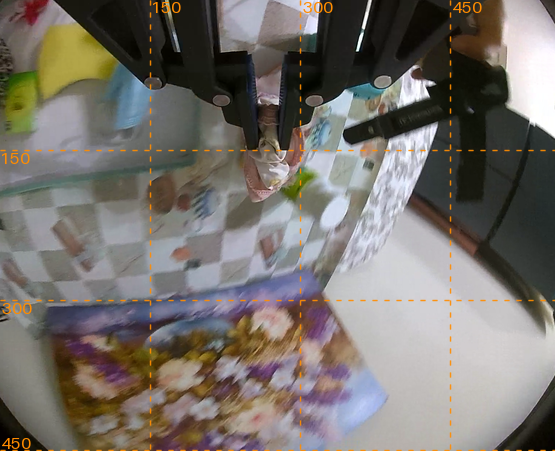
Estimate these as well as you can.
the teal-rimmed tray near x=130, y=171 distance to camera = 19 centimetres
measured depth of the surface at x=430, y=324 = 59 centimetres
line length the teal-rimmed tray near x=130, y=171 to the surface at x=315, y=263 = 46 centimetres
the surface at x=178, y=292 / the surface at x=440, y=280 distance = 103 centimetres
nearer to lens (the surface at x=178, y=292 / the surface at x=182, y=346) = The surface at x=182, y=346
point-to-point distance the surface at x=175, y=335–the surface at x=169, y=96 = 36 centimetres
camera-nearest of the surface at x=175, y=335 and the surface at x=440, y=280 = The surface at x=175, y=335
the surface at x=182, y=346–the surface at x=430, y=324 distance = 75 centimetres
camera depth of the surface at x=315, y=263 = 55 centimetres
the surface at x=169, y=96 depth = 18 centimetres
